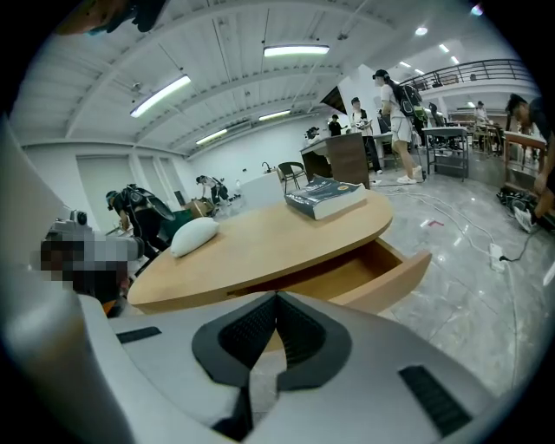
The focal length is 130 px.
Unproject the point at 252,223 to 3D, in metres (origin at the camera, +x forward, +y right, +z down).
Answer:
(0.467, -0.092, -0.006)

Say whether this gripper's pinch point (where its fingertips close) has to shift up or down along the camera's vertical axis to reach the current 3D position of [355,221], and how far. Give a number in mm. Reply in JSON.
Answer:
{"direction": "up", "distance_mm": 60}

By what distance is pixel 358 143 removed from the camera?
1095 millimetres

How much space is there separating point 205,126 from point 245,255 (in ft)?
16.08

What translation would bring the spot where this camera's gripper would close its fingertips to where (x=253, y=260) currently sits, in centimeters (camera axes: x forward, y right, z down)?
(15.1, -4.3, 1.9)

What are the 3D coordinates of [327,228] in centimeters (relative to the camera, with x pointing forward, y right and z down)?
(27.2, 10.6, 0.8)

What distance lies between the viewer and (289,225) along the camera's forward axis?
0.35 metres

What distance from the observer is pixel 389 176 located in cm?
177.6

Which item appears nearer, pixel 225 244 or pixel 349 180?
pixel 225 244

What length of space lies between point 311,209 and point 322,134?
5.67 meters

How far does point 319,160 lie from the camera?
1.79 metres

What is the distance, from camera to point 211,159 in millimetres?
4271

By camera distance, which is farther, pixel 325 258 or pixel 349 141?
pixel 349 141

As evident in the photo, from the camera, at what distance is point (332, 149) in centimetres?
110.7

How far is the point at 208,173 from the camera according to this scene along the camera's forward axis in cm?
442.2

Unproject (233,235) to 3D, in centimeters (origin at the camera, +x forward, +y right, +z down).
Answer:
(42.0, -14.8, 3.5)

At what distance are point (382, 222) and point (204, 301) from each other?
0.39 meters

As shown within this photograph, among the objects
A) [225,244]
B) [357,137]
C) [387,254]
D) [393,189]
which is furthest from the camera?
[393,189]

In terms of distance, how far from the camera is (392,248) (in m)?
0.20

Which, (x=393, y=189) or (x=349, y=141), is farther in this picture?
(x=393, y=189)

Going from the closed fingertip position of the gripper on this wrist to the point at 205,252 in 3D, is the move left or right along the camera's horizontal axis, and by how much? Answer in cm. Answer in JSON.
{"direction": "left", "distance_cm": 21.8}

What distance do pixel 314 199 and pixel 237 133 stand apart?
5241mm

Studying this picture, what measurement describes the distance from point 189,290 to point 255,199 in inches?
89.92

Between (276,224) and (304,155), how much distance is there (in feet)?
5.66

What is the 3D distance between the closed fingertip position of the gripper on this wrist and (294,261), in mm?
115

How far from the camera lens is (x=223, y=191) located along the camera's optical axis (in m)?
4.22

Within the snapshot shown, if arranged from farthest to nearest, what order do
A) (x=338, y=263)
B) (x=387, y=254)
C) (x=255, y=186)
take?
(x=255, y=186) → (x=338, y=263) → (x=387, y=254)
